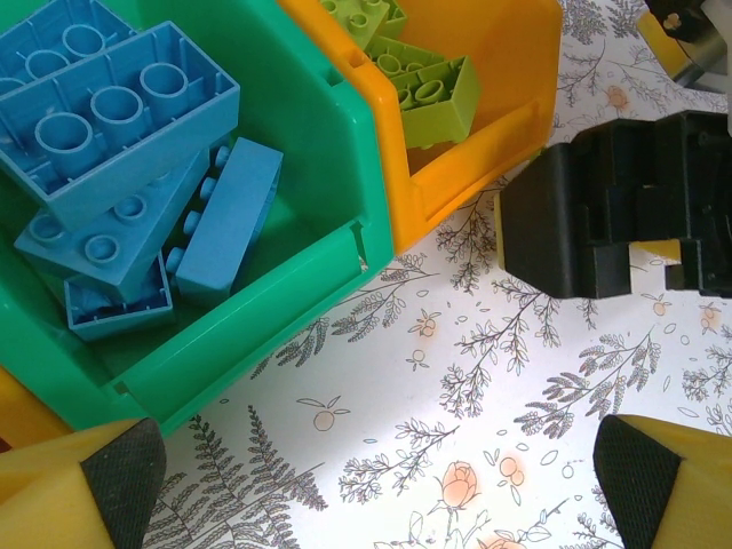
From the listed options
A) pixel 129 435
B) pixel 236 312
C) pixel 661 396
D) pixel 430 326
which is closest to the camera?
pixel 129 435

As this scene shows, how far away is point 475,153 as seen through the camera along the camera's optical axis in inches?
7.84

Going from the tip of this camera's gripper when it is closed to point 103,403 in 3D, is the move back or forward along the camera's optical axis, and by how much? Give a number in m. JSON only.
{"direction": "forward", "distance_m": 0.026}

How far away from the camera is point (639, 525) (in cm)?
8.0

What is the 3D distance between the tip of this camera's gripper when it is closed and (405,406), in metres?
0.106

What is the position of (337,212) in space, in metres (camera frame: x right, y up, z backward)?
(-0.013, 0.025, -0.175)

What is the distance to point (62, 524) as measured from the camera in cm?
6.6

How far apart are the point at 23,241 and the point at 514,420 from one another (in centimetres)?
20.3

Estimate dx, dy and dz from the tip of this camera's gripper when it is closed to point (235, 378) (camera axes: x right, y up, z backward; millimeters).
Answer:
(-47, 0, -55)

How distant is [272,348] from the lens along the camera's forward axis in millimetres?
156

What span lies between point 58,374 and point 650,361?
0.271 m

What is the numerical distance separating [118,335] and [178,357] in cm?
4.7

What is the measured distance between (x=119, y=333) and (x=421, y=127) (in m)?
0.142

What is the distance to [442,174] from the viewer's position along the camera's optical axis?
18.8 centimetres

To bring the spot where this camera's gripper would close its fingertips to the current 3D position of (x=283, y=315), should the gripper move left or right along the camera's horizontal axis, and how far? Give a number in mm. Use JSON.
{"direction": "left", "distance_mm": 32}

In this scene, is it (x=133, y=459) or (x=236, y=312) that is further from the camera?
(x=236, y=312)

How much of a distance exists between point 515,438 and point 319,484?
9.3cm

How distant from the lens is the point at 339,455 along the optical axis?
181 mm

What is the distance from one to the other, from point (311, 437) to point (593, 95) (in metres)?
0.293

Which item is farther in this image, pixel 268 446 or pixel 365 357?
pixel 365 357

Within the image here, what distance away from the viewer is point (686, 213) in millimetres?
142

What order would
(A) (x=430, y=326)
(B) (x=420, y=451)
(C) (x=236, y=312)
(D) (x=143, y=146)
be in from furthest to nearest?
(A) (x=430, y=326) > (B) (x=420, y=451) > (C) (x=236, y=312) > (D) (x=143, y=146)

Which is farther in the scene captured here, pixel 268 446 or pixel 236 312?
pixel 268 446

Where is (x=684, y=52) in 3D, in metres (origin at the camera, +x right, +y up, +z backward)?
(0.118, 0.084, -0.165)

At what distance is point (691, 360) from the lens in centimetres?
25.4

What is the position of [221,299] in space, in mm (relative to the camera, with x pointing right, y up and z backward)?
(-54, -9, -162)

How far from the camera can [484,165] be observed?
0.676 feet
